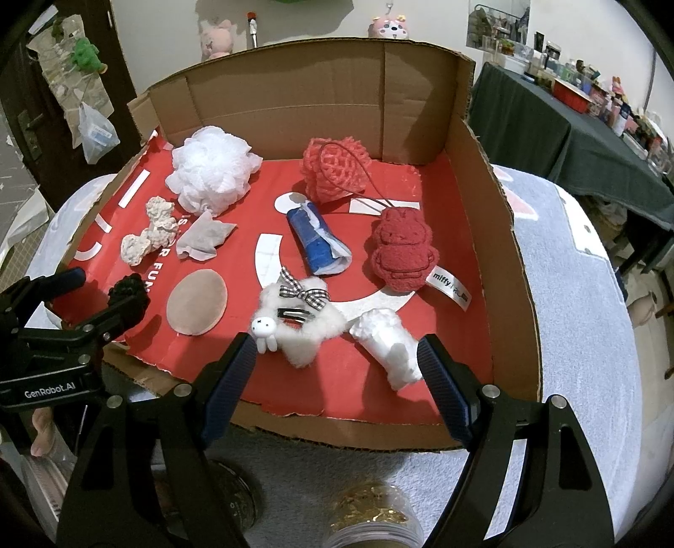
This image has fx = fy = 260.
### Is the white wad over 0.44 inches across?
yes

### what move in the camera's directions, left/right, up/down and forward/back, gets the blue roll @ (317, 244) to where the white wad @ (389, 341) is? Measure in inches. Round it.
right 2 inches; down 2 inches; back 2 inches

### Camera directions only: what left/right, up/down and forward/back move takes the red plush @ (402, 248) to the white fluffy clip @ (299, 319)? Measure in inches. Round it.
left 3 inches; down 2 inches; back 0 inches

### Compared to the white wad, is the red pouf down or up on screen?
up

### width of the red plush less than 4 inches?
yes

